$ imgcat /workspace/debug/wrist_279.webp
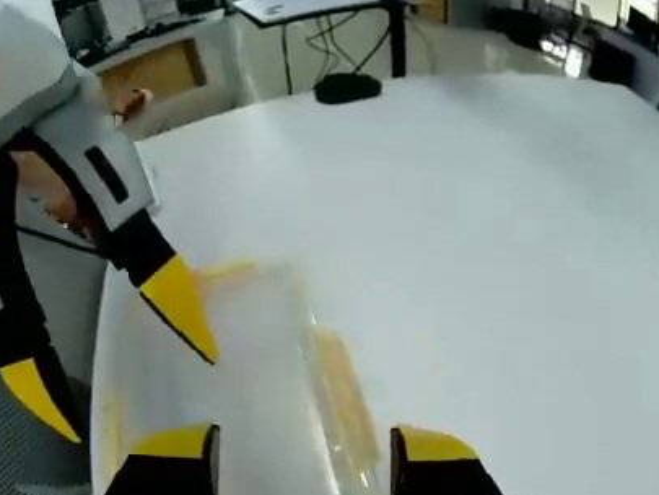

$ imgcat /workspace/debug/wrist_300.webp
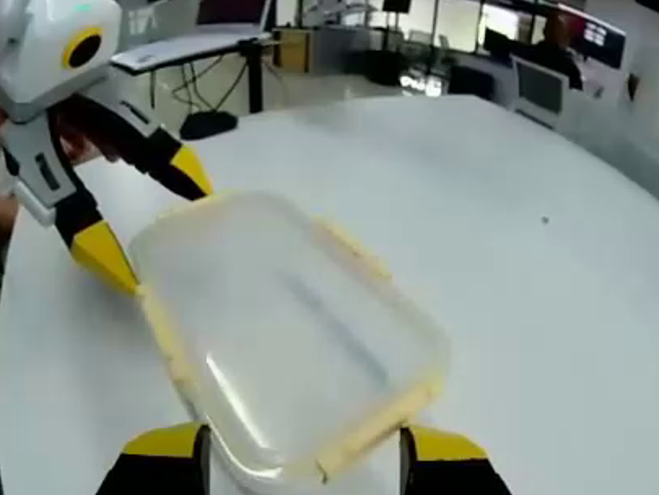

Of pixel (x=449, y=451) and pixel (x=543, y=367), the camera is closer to pixel (x=449, y=451).
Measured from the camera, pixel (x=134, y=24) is 391.9 cm away.
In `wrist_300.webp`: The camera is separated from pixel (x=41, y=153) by 13.5 cm.
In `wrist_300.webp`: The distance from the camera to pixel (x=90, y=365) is 18.5 cm.
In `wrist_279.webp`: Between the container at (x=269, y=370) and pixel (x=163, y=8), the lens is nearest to the container at (x=269, y=370).
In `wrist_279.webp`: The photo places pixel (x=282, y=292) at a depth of 25.4 cm.
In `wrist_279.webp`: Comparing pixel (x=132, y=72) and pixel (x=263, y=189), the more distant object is pixel (x=132, y=72).
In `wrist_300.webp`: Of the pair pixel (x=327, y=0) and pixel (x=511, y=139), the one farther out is pixel (x=327, y=0).
